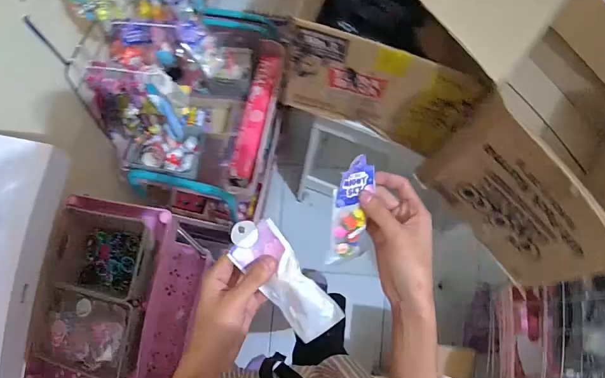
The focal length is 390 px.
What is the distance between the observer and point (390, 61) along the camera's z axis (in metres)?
0.559

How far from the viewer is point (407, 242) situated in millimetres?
326

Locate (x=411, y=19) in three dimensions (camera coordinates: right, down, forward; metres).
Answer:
(0.225, -0.347, 0.722)

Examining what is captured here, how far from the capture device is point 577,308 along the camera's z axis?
0.668m

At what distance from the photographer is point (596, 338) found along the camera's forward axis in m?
0.642

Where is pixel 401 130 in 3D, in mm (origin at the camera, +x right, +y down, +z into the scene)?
(193, -115, 744)

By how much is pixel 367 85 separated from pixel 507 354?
81.3 centimetres

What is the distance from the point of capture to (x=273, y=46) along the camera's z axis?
864 millimetres

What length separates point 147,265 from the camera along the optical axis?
18.73 inches

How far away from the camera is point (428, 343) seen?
0.337 m

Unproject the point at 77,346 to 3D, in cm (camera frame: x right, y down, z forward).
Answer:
(-28.2, 19.4, 40.4)

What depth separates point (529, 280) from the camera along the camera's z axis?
0.630m

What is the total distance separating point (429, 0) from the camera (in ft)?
1.470
